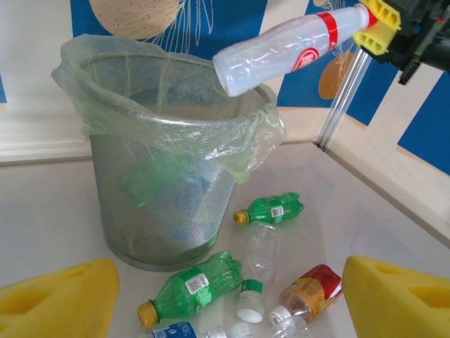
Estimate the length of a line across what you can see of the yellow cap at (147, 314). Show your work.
True size ≈ 2.1 cm
Edge pixels: (139, 318), (155, 312)
Apparent size = √((155 - 139)² + (318 - 312)²) = 17 px
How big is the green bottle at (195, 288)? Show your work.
True size ≈ 16.2 cm
Edge pixels: (139, 317), (241, 265)
Apparent size = √((241 - 139)² + (317 - 265)²) = 114 px
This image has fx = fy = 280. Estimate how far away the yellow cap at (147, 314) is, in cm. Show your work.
Depth = focal length · true size / apparent size = 280 · 2.1 / 17 = 34.6 cm
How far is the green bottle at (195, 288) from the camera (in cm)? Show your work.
Depth = focal length · true size / apparent size = 280 · 16.2 / 114 = 39.8 cm
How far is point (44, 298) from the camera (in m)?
0.070
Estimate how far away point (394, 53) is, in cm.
32.2
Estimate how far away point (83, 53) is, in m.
0.366
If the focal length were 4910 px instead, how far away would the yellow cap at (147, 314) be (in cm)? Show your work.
Depth = focal length · true size / apparent size = 4910 · 2.1 / 17 = 606.5 cm
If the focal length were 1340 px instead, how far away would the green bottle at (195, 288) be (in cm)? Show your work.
Depth = focal length · true size / apparent size = 1340 · 16.2 / 114 = 190.4 cm
